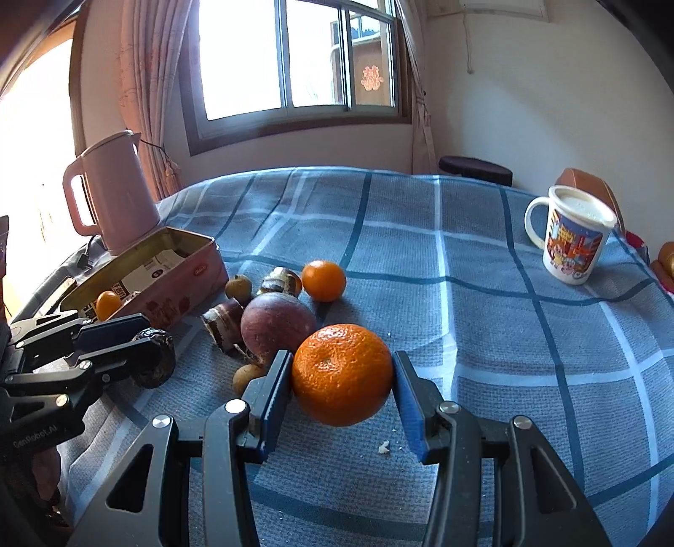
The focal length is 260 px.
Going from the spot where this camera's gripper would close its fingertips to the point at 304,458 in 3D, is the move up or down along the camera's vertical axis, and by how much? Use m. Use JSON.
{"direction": "down", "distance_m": 0.057}

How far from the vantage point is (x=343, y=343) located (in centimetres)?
10.6

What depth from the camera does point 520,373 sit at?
0.484 ft

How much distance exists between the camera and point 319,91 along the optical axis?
51.57 inches

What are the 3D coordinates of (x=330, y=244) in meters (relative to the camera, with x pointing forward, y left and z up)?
(0.300, 0.012, 0.053)

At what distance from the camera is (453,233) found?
30.1 cm

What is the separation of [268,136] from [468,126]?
175.4 centimetres

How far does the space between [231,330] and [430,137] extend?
2365mm

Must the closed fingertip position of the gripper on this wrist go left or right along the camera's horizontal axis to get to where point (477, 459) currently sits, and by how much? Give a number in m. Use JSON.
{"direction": "right", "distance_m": 0.035}

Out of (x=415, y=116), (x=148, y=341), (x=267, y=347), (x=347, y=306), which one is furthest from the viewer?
(x=415, y=116)

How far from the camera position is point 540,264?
0.826ft

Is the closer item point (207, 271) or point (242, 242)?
point (207, 271)

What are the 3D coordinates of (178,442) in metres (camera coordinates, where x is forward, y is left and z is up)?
(0.060, 0.051, -0.049)

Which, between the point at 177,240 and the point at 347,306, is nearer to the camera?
the point at 347,306

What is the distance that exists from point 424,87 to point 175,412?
252.7 cm

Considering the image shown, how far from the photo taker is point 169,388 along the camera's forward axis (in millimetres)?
152

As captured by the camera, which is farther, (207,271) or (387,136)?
(387,136)

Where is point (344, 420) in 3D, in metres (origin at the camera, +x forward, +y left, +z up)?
(0.095, -0.002, -0.053)

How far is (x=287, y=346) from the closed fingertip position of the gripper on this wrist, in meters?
0.037

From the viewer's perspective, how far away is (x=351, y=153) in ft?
5.254

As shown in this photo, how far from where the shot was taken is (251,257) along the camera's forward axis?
281mm

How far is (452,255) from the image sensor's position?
0.267 meters

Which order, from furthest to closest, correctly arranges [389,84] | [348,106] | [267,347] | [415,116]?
[415,116]
[389,84]
[348,106]
[267,347]

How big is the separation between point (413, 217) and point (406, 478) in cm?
29.6

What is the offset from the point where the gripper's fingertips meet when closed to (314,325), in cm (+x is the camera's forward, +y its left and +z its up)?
(3.3, 1.7, 1.4)

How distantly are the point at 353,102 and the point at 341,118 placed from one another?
23.5 cm

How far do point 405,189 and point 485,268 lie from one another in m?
0.161
